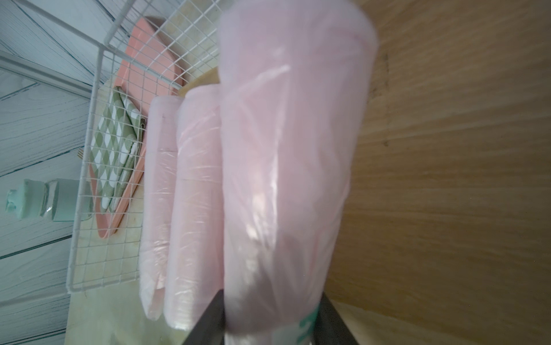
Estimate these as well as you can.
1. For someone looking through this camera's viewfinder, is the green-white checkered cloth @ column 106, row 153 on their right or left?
Left
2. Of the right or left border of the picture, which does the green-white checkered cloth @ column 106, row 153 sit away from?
Right
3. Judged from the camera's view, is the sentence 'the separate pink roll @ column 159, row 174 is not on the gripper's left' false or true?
False
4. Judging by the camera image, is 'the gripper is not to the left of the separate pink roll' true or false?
True
